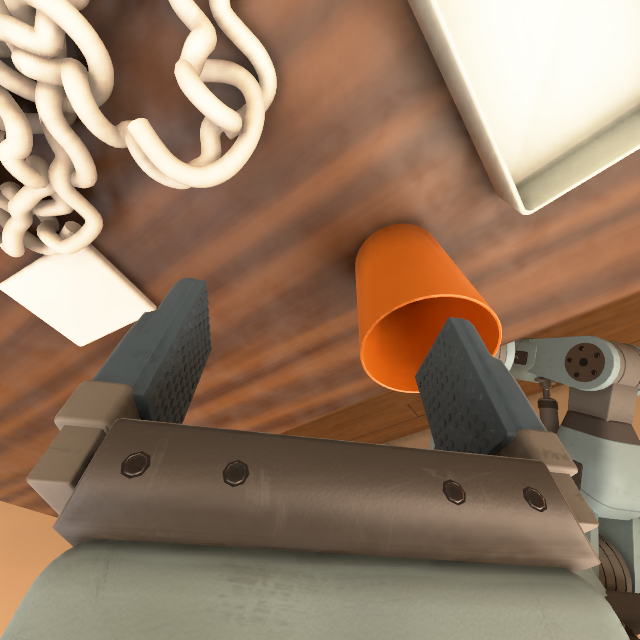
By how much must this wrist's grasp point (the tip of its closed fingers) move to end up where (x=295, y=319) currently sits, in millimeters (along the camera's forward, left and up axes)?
(156, 24, 7)

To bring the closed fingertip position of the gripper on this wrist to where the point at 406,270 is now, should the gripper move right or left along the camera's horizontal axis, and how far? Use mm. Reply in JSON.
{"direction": "right", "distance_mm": 46}

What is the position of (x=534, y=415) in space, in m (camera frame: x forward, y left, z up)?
(0.090, -0.063, -0.028)

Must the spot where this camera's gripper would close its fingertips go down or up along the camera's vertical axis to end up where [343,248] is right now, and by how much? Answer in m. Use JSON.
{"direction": "up", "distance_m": 0.062}

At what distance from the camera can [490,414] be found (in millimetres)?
92

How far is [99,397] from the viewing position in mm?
69

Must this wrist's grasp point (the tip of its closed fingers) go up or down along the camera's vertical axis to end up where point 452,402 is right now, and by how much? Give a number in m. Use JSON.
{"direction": "down", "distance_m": 0.024}

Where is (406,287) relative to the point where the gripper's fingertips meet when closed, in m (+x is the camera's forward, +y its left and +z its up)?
(0.028, -0.043, 0.023)

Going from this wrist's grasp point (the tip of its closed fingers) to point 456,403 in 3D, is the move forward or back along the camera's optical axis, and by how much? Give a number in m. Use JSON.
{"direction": "back", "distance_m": 0.022}

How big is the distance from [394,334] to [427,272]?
0.076 meters

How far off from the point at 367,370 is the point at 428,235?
0.107m

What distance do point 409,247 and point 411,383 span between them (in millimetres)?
86

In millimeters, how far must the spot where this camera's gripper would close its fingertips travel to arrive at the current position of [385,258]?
85

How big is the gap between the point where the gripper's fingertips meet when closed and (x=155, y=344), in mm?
66

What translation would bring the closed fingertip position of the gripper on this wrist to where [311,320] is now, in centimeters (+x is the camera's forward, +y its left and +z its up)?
(15.7, 1.0, 0.6)

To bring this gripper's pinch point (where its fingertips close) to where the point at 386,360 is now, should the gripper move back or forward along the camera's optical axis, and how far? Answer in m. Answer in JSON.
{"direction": "forward", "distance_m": 0.077}

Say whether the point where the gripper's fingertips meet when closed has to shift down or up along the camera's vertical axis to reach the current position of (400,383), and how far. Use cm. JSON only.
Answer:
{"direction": "down", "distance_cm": 3.5}

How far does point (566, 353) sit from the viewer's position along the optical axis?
0.774 meters

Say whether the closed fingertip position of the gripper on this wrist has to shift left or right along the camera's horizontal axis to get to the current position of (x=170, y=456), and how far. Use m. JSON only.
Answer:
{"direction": "left", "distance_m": 0.030}

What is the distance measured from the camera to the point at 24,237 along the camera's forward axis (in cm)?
22.4
